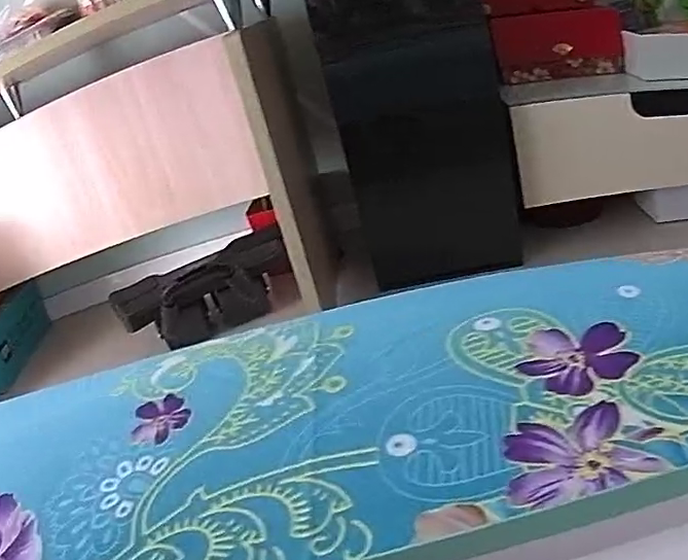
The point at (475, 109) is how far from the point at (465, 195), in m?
about 0.181 m
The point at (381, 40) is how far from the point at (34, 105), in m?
about 0.937 m
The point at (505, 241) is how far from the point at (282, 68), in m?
about 0.595 m
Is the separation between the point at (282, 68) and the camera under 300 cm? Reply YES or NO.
YES
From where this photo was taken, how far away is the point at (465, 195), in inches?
about 50.0 in
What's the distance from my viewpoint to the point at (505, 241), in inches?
about 51.5 in
